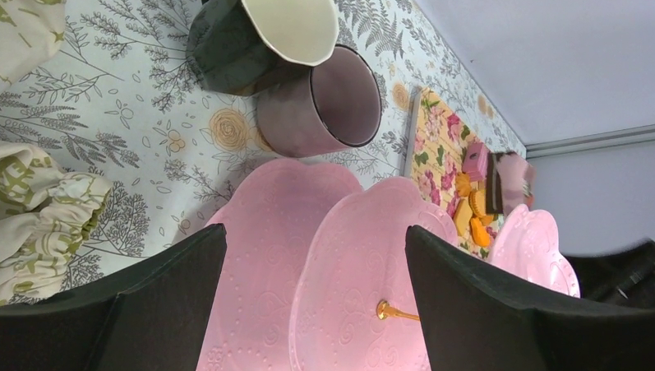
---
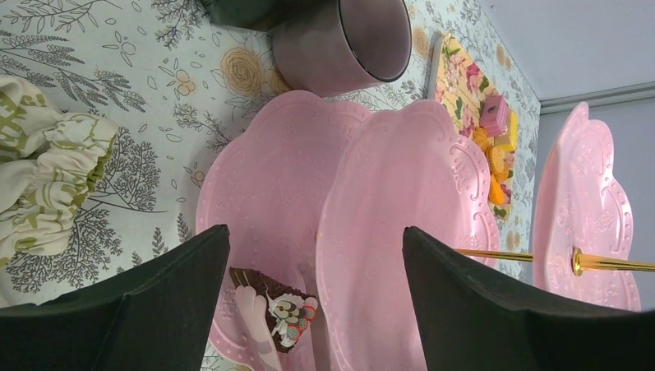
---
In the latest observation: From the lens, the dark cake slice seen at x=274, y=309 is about 250 mm away.
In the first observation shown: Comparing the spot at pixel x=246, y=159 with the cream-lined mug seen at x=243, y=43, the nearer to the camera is the cream-lined mug seen at x=243, y=43.
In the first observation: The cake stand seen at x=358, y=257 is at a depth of 253 mm.
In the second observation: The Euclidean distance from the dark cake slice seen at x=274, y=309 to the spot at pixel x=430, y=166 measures 149 mm.
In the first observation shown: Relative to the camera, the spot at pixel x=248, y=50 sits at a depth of 228 mm.
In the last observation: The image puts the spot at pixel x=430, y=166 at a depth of 244 mm.
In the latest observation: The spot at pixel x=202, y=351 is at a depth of 117 mm.
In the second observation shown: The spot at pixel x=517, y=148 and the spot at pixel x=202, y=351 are 754 mm apart.
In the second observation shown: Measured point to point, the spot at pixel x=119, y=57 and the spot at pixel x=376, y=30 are 203 mm apart.
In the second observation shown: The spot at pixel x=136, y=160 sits 225 mm from the camera.
